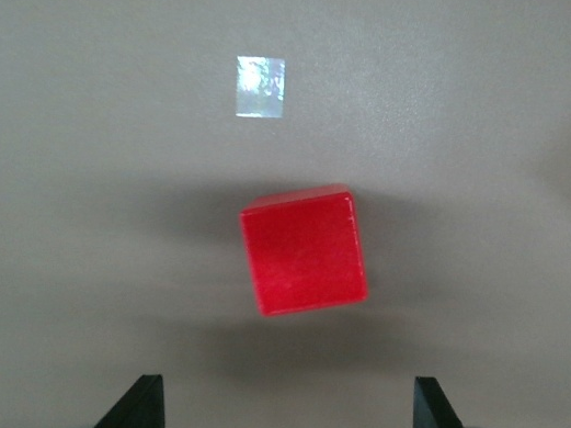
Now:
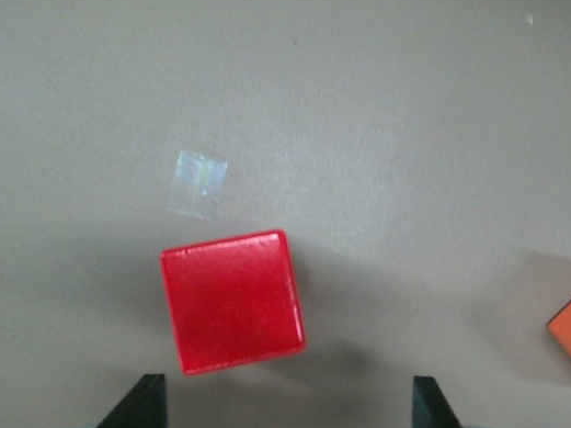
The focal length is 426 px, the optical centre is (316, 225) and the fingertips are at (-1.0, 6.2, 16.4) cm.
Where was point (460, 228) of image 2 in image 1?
[522, 86]
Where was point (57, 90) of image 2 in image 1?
[112, 17]
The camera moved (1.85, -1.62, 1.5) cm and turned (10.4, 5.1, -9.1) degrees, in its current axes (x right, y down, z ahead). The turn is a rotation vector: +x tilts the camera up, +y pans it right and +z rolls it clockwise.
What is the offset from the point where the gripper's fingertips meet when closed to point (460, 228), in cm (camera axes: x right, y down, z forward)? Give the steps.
Match in image 1: (522, 86)
Lens distortion: small
With the camera's turn undone = (522, 86) rotated by (-10.4, -5.1, 9.1) degrees = (483, 199)
Shift in y = 199 - 228 = -29 px
Pixels from centre = 199 - 225 = -26 px
Depth = (focal length · move down - pixels from centre · move ahead) / shift = (426 · (-1.62) - (-26) · 1.5) / (-29) = (-690.12 - (-39)) / (-29) = -651.12 / (-29) = 22.5 cm
Right of the camera = (x - centre x) · depth / focal length = (460 - 316) · 22.5 / 426 = 7.6 cm
Down from the camera = (y - centre y) · depth / focal length = (228 - 225) · 22.5 / 426 = 0.2 cm
Offset = (right, down, depth) - fingertips = (7.6, 0.2, 22.5) - (-1.0, 6.2, 16.4) = (8.6, -6.0, 6.1) cm
Between the fingers? no
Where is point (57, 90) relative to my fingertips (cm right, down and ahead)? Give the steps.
Match in image 1: (112, 17)
Lens distortion: small
With the camera's turn undone = (112, 17) rotated by (-10.4, -5.1, 9.1) degrees = (110, 68)
Shift in x = 110 - 57 = 53 px
Pixels from centre = 110 - 316 = -206 px
Depth = (focal length · move right - pixels from centre · move ahead) / shift = (426 · 1.85 - (-206) · 1.5) / 53 = (788.1 - (-309)) / 53 = 1097.1 / 53 = 20.7 cm
Right of the camera ≈ -12.7 cm
Down from the camera ≈ -6.7 cm
Offset = (right, down, depth) - fingertips = (-12.7, -6.7, 20.7) - (-1.0, 6.2, 16.4) = (-11.7, -12.9, 4.3) cm
Between the fingers? no
